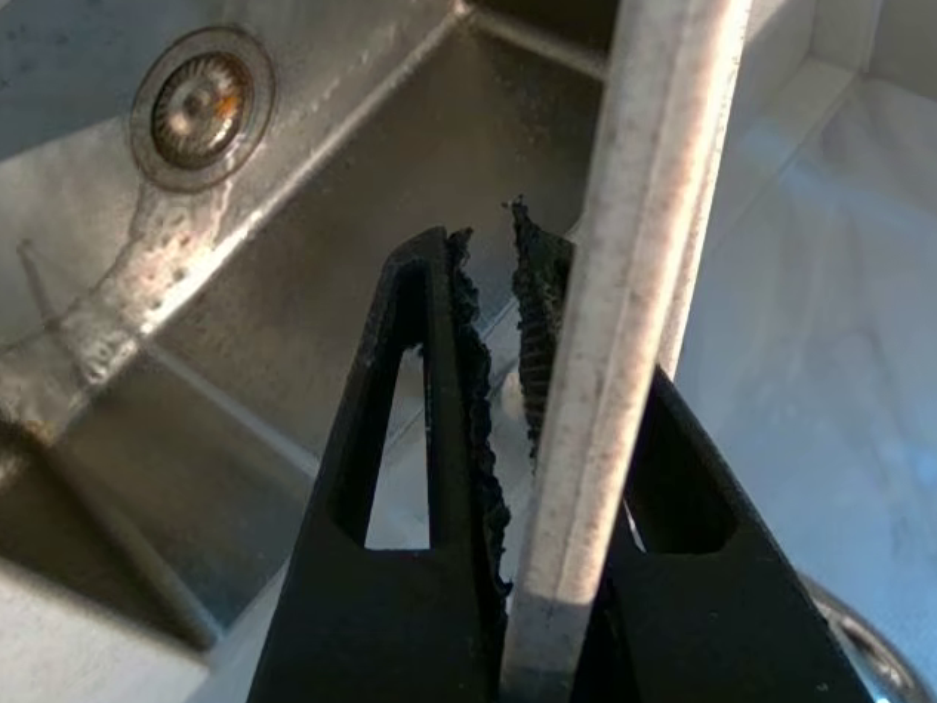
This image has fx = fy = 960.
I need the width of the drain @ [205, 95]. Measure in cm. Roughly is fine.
12
